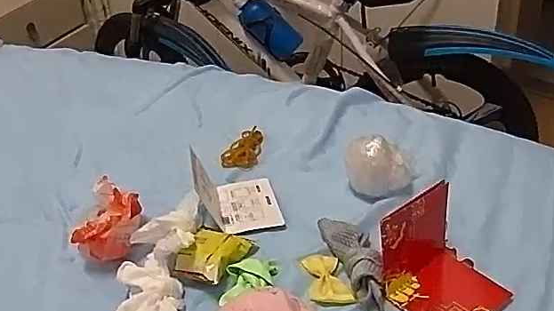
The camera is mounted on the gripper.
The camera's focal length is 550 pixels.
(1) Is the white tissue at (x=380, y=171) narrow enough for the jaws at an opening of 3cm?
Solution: no
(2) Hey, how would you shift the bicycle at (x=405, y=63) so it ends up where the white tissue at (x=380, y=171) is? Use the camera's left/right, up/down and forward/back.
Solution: 13.8cm left, 26.9cm down, 47.8cm back
